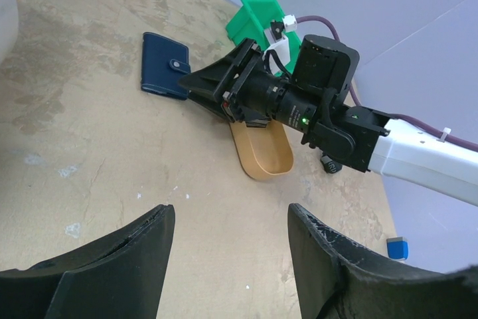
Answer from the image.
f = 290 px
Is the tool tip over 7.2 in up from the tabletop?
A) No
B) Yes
B)
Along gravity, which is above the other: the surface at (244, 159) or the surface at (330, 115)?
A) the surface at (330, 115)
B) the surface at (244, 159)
A)
